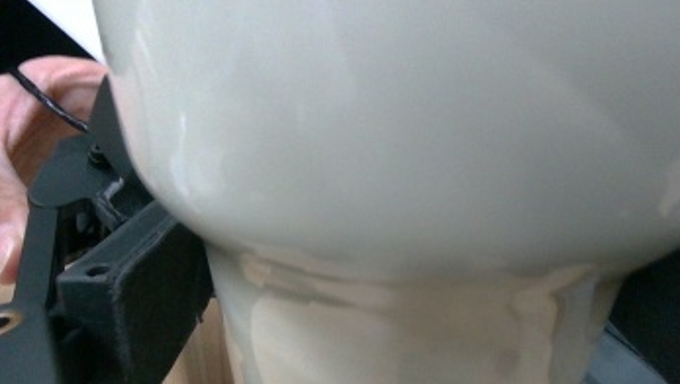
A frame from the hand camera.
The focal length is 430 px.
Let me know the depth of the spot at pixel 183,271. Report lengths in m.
Roughly 0.08 m.
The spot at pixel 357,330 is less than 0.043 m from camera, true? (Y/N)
N.
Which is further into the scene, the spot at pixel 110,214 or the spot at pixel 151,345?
The spot at pixel 110,214.
